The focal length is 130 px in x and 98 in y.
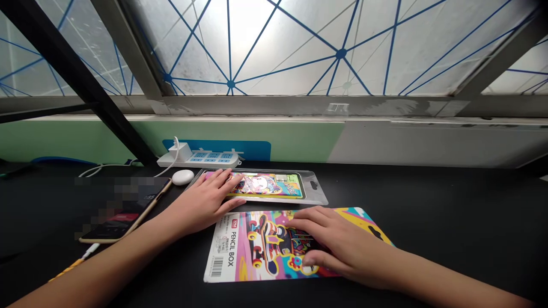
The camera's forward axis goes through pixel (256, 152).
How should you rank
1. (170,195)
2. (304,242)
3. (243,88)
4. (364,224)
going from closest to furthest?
(304,242), (364,224), (170,195), (243,88)

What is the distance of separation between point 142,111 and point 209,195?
1.573 feet

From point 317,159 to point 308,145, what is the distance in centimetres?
6.9

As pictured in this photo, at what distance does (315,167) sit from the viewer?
42.1cm

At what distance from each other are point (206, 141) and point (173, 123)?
0.11 metres

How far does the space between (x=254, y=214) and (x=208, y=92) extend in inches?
16.83

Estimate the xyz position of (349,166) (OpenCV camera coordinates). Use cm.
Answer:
(28.1, 5.4, 40.6)

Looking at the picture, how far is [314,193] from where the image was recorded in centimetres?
27.4

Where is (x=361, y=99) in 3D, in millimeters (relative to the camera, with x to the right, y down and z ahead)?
(289, -194, 371)

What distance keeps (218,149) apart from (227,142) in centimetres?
4.6

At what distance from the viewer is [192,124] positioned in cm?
39.3

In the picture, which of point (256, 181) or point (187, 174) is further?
point (187, 174)

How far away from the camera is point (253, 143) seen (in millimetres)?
422

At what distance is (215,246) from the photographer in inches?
8.44

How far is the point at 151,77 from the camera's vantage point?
0.35 meters

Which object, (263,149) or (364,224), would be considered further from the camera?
(263,149)

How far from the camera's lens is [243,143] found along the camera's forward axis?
42.4 centimetres

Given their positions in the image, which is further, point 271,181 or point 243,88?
point 243,88

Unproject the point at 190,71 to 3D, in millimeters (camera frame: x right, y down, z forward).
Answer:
(-169, -278, 349)

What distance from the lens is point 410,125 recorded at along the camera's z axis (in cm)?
34.4

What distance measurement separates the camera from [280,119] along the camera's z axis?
1.214 feet

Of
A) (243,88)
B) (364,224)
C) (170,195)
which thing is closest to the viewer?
(364,224)

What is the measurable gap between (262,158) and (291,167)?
0.10m
